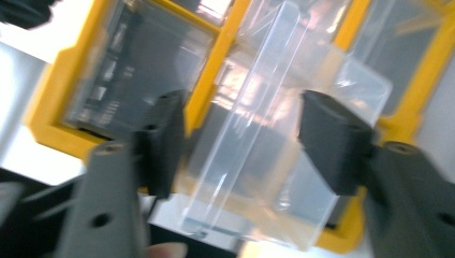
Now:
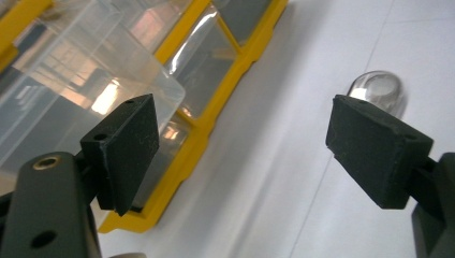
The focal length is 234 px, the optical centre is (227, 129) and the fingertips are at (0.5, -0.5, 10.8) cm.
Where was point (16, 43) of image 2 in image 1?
[215, 83]
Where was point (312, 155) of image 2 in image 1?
out of view
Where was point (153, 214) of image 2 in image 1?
[353, 234]
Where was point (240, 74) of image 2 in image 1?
[454, 42]
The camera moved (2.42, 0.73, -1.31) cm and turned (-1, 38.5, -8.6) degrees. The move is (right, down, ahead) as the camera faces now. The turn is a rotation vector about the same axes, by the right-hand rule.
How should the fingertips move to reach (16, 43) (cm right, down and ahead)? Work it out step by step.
In image 1: (215, 83)
Lens distortion: small, but the shift is too small to rely on once the turn is undone
Estimated depth: about 15.9 cm
Right of the camera: about -14.5 cm
Down from the camera: about -5.9 cm
From the fingertips = (right, down, depth) - fingertips = (-14.5, -5.9, 15.9) - (0.5, -0.5, 10.8) = (-15.0, -5.4, 5.1) cm
If I closed now, would that point be between the fingertips? no
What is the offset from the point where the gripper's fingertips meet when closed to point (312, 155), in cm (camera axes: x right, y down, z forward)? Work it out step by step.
In image 1: out of view, so can't triangulate
Estimated depth: about 22.3 cm
Right of the camera = (x - centre x) * depth / focal length = (312 - 227) * 22.3 / 234 = 8.1 cm
Down from the camera = (y - centre y) * depth / focal length = (155 - 129) * 22.3 / 234 = 2.5 cm
From the fingertips = (right, down, depth) - fingertips = (8.1, 2.5, 22.3) - (0.5, -0.5, 10.8) = (7.6, 3.0, 11.5) cm
If I closed now, would that point be between the fingertips? no
